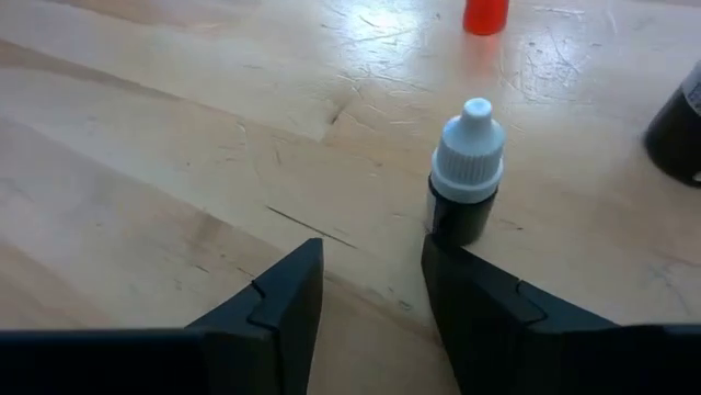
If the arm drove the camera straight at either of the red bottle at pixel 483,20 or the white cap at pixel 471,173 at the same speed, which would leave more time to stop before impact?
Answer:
the red bottle
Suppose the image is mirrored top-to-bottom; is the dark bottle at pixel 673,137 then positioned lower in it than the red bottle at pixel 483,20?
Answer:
no
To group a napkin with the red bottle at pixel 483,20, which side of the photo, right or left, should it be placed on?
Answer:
right
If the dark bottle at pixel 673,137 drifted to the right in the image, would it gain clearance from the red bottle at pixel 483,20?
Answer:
yes
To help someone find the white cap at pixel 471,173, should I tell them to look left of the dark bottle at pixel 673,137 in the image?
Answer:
yes
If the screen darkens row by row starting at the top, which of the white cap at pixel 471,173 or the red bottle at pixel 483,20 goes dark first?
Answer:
the red bottle
